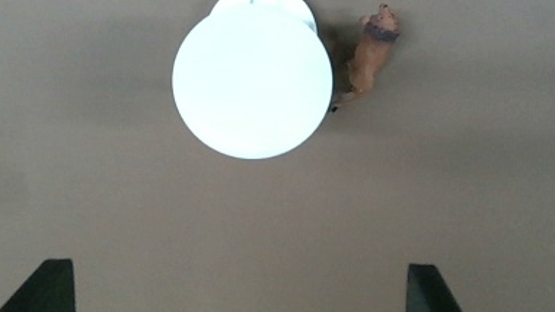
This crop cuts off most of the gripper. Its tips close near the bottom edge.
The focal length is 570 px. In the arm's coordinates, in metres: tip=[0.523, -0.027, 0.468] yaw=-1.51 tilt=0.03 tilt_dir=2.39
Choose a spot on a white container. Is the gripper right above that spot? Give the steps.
White container: at (251, 86)
Where the gripper would land: (270, 133)
Offset right in the image ≈ -0.013 m
Offset up in the image ≈ 0.034 m
Image right, in the arm's axes = (cos(yaw), sin(yaw)) = (cos(-1.51), sin(-1.51)) = (0.061, -0.998)
Image up, in the arm's axes = (-sin(yaw), cos(yaw)) = (0.998, 0.061)
Move = offset right × image right + offset up × image up = -0.013 × (0.061, -0.998) + 0.034 × (0.998, 0.061) = (0.033, 0.015) m
Target = tip + move = (0.523, -0.027) + (0.033, 0.015) = (0.556, -0.012) m
Length of the move = √(0.033² + 0.015²) = 0.036 m
Lined up (within 0.02 m)? 0.036 ≥ 0.02, so no
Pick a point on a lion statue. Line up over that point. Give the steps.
Lion statue: at (372, 51)
Where the gripper would land: (270, 133)
Offset right in the image ≈ 0.097 m
Offset up in the image ≈ 0.049 m
Image right, in the arm's axes = (cos(yaw), sin(yaw)) = (cos(-1.51), sin(-1.51)) = (0.061, -0.998)
Image up, in the arm's axes = (-sin(yaw), cos(yaw)) = (0.998, 0.061)
Move = offset right × image right + offset up × image up = 0.097 × (0.061, -0.998) + 0.049 × (0.998, 0.061) = (0.055, -0.094) m
Target = tip + move = (0.523, -0.027) + (0.055, -0.094) = (0.578, -0.121) m
Length of the move = √(0.055² + (-0.094)²) = 0.109 m
Lined up already (within 0.02 m)? 0.109 ≥ 0.02, so no
